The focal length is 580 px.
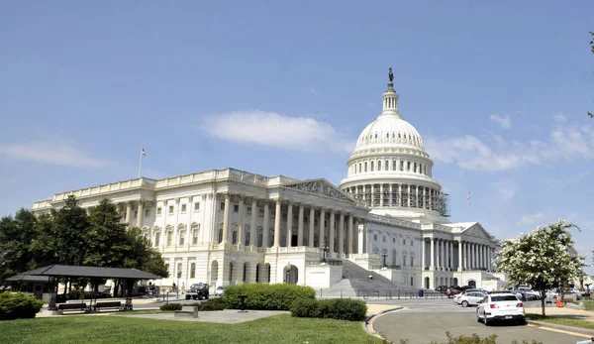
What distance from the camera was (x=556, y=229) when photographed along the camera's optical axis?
38094 millimetres

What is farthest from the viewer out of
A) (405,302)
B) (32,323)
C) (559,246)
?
(405,302)

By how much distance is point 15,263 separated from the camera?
7094 cm

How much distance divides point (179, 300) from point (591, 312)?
37429 millimetres

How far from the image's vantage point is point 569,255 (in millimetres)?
37500

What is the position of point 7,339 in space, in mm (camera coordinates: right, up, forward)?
(-12225, -7064, 24531)

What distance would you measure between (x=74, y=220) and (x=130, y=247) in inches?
298

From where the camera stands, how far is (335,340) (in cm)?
2348

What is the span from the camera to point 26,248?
71.4 m

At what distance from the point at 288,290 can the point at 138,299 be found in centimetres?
2699

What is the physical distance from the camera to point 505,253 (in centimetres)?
3888

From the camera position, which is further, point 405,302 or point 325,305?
point 405,302

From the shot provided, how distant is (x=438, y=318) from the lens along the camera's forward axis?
123ft

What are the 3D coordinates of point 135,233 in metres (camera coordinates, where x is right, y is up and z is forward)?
(-20.74, -7.86, 74.44)

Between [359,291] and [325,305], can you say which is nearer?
[325,305]

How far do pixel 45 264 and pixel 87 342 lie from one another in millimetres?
51387

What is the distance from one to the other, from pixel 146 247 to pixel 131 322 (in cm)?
4631

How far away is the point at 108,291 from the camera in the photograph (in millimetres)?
73625

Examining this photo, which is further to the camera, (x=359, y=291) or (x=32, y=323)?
(x=359, y=291)

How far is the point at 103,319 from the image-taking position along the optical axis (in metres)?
34.2

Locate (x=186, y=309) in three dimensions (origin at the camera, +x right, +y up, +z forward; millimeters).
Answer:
(-7029, -8763, 37000)

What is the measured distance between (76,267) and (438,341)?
1271 inches

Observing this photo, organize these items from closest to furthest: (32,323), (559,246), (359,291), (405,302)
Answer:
1. (32,323)
2. (559,246)
3. (405,302)
4. (359,291)
